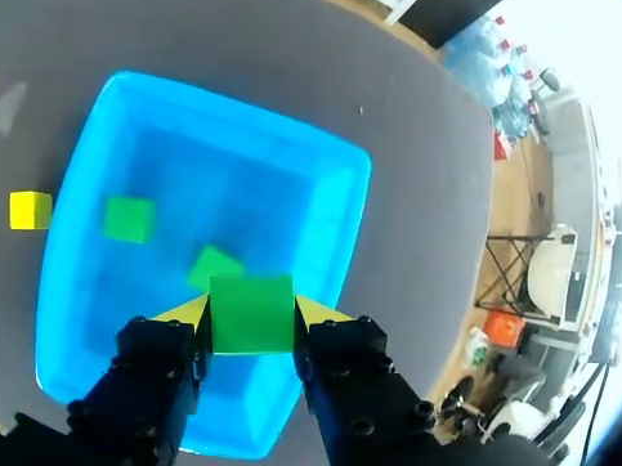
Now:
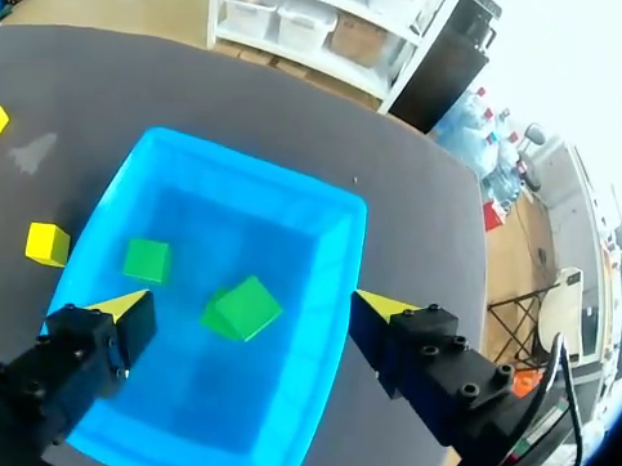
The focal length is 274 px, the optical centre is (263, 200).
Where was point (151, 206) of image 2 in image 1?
[128, 154]
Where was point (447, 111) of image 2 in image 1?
[461, 31]
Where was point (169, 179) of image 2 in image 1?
[144, 121]
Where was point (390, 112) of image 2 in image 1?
[400, 22]
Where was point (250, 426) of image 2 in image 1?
[241, 374]
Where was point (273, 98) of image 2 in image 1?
[267, 12]
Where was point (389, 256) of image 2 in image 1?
[390, 201]
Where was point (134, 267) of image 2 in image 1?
[117, 228]
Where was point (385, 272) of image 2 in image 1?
[386, 221]
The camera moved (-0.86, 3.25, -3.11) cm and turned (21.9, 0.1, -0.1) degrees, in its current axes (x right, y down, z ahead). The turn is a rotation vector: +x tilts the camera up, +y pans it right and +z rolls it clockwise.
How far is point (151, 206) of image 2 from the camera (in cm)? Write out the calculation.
Same point in image 1: (128, 154)
Lens distortion: too large to triangulate
Estimated depth ~ 22.1 cm
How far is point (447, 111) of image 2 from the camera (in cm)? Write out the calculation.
Same point in image 1: (461, 31)
Lens distortion: too large to triangulate
Estimated depth ~ 122.6 cm
